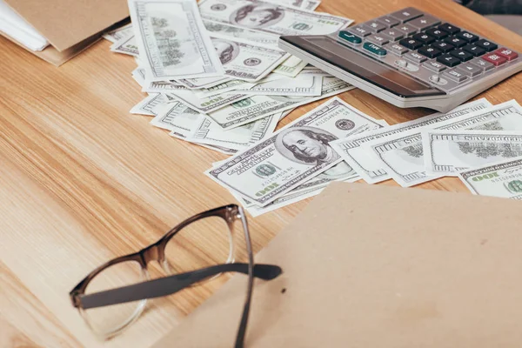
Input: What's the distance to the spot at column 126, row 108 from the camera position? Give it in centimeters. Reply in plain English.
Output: The spot at column 126, row 108 appears at a camera distance of 85.4 centimeters.
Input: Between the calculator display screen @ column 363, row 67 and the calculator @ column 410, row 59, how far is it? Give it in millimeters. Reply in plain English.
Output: Straight-line distance, the calculator @ column 410, row 59 to the calculator display screen @ column 363, row 67: 44 millimeters.
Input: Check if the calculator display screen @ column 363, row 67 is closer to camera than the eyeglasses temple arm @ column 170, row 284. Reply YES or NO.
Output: NO
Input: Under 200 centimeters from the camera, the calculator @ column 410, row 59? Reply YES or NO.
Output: YES
